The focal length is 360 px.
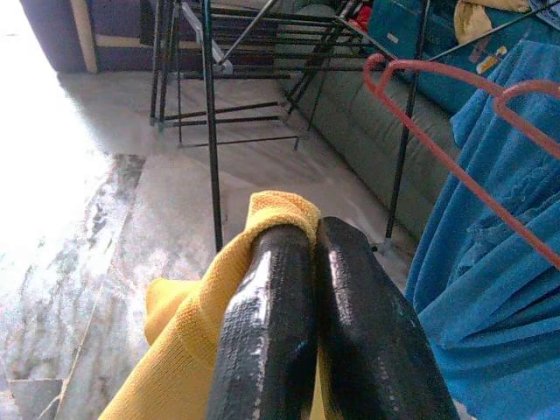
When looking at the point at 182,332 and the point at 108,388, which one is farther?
the point at 108,388

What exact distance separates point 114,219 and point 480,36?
1.010 meters

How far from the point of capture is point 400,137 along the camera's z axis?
1.005 metres

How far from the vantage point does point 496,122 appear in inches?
20.56

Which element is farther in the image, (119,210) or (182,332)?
(119,210)

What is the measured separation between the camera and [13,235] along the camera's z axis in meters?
0.872

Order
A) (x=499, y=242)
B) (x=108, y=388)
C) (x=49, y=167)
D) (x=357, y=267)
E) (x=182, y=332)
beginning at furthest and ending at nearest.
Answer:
(x=49, y=167)
(x=108, y=388)
(x=499, y=242)
(x=182, y=332)
(x=357, y=267)

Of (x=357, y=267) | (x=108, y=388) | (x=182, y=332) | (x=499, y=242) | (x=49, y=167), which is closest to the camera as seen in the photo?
(x=357, y=267)

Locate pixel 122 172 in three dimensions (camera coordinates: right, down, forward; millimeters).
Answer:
(-495, -115, 1096)

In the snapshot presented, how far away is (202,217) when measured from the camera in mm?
1035

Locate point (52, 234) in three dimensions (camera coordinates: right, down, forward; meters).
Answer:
(-0.585, 0.061, 0.895)

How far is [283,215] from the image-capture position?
0.272 ft

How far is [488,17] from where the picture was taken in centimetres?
80.4

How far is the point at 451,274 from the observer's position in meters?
0.623

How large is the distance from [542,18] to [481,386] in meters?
0.774

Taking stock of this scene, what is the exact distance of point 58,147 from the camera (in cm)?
112.1

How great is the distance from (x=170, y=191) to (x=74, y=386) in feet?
1.866

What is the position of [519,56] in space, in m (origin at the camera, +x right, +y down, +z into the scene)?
(0.350, -0.228, 0.525)

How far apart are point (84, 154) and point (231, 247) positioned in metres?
1.218

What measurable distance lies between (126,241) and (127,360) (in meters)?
0.313

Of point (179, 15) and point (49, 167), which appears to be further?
point (49, 167)

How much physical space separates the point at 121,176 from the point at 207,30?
61.9 cm

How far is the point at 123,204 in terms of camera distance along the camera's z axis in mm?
1010
